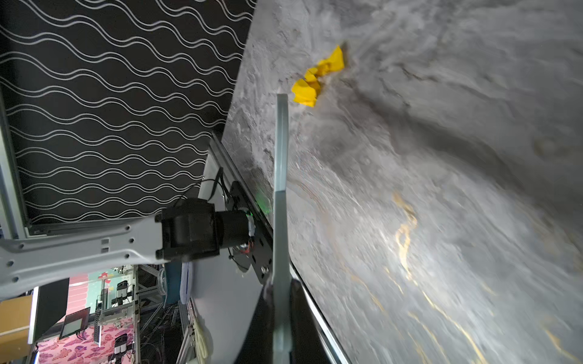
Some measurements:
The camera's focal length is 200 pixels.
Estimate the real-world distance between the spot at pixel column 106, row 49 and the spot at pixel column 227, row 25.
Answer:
Somewhere around 24.2 cm.
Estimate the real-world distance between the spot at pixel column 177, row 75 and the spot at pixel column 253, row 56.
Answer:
Somewhere around 18.8 cm.
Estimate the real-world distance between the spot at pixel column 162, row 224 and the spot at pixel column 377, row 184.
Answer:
Somewhere around 28.8 cm.
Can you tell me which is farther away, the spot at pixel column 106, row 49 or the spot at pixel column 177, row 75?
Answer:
I'd go with the spot at pixel column 177, row 75.
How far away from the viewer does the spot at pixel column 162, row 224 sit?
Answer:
Its depth is about 29.4 cm.
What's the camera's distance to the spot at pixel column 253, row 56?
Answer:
41.3 cm.
